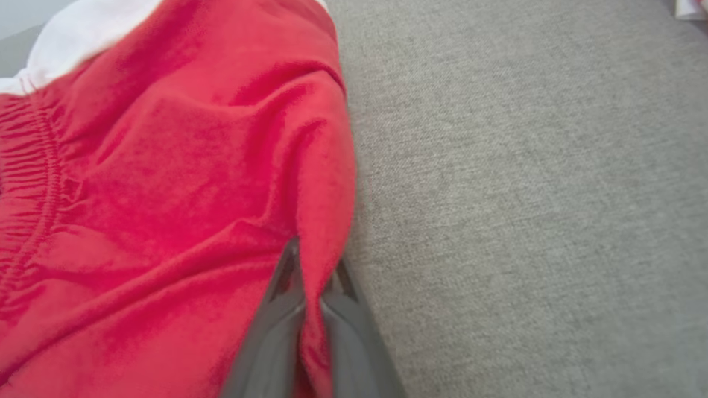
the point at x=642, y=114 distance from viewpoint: 0.130 metres
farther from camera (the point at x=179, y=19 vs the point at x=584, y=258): the point at x=179, y=19
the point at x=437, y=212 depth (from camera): 0.119 metres
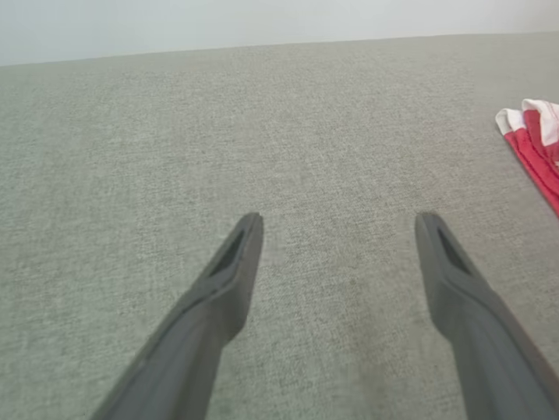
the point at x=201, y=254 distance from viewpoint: 0.175 metres
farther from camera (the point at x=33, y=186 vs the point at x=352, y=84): the point at x=352, y=84
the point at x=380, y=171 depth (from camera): 0.214 metres
